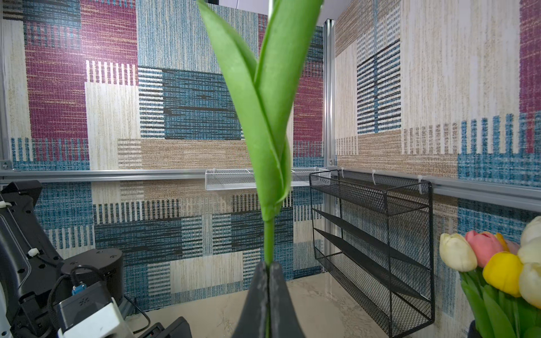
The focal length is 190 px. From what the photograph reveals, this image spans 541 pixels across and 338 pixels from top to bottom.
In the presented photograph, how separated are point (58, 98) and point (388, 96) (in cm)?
94.4

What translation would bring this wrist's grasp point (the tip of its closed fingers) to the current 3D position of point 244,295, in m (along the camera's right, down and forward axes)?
(-0.078, 0.356, 0.549)

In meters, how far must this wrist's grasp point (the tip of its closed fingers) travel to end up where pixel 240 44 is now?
0.10

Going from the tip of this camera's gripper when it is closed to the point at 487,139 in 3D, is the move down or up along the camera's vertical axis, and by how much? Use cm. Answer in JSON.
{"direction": "up", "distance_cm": 9.7}

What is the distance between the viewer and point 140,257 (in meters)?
0.64

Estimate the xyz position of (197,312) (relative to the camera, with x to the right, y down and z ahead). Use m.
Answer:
(-0.211, 0.412, 0.576)

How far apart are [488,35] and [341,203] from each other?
1.790ft

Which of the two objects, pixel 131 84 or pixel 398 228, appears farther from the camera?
pixel 131 84

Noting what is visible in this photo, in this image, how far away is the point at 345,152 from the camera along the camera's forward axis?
72.2 centimetres

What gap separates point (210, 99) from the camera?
66.8cm

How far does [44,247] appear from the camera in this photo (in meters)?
0.29

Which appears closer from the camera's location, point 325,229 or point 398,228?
point 398,228

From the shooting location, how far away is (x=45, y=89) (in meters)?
0.54

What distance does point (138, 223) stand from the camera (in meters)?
0.63

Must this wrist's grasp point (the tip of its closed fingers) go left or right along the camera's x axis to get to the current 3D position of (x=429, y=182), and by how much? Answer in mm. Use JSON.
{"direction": "right", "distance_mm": 342}

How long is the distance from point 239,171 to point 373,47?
1.812ft

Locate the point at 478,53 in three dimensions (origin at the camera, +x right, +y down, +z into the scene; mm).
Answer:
(387, -194, 349)

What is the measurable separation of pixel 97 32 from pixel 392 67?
2.807 feet

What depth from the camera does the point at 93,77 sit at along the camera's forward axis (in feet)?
1.87

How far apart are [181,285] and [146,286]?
0.11 meters

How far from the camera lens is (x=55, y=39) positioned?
1.775 ft

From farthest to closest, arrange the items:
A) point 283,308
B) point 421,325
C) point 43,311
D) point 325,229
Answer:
point 325,229 > point 421,325 > point 43,311 > point 283,308

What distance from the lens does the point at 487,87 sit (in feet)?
1.12

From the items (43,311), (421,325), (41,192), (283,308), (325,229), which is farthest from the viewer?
(325,229)

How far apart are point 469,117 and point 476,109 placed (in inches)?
0.63

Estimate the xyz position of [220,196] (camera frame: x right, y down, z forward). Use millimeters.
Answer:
(-172, 103, 698)
